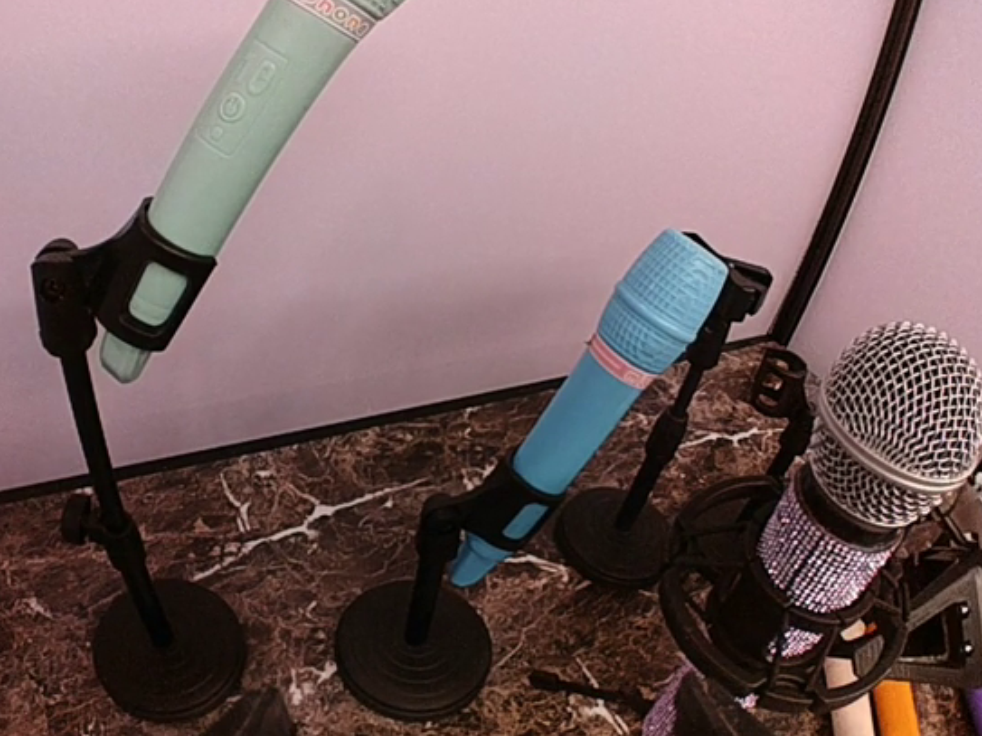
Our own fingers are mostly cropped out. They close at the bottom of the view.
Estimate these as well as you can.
Input: In your own frame, how far and which ways do you need to move to touch the blue microphone @ (x=666, y=297) (centimetres)?
Output: right 8.3 cm, up 1.9 cm and forward 19.2 cm
Input: Identify whether the black tripod stand @ (x=167, y=641) is left or right of the gripper in the image.
Output: left
